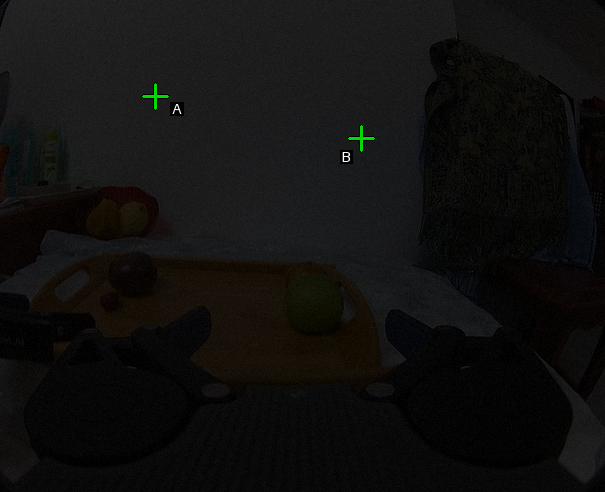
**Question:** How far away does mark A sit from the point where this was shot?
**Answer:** Roughly 64.7 cm.

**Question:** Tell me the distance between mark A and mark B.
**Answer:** I'd say 58.9 cm.

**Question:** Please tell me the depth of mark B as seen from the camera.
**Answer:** It's about 69.9 cm away.

